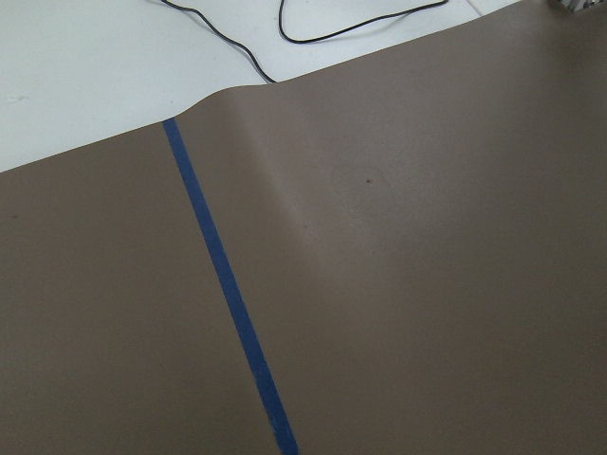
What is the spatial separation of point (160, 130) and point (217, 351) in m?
0.181

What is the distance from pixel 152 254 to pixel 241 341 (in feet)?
0.286

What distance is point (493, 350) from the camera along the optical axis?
0.267m

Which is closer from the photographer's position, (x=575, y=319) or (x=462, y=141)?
(x=575, y=319)

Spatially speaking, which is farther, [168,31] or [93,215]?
[168,31]

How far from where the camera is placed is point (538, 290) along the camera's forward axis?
283 millimetres

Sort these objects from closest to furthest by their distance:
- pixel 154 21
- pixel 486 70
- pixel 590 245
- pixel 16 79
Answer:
pixel 590 245
pixel 486 70
pixel 16 79
pixel 154 21

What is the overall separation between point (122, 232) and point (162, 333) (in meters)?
0.080

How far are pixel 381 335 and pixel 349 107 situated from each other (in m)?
0.184

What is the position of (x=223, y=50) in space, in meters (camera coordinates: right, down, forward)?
(-0.098, -0.219, 0.537)

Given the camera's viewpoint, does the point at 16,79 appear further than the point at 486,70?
Yes

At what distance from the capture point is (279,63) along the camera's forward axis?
0.526m

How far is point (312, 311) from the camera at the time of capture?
0.917ft

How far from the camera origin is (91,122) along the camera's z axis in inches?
19.10

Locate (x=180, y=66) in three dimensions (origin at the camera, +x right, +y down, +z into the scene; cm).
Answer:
(-14.6, -19.4, 52.4)

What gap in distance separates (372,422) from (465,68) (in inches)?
11.49

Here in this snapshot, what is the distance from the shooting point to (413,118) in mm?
349

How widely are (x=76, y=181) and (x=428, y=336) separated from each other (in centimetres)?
27.0

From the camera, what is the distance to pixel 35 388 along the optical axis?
260mm

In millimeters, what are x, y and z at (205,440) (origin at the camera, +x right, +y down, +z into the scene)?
(-55, 118, 247)

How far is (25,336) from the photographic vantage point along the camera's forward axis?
27.5 centimetres

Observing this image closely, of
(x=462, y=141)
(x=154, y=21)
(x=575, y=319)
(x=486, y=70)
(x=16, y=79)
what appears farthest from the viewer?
(x=154, y=21)

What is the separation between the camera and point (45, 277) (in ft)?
0.958
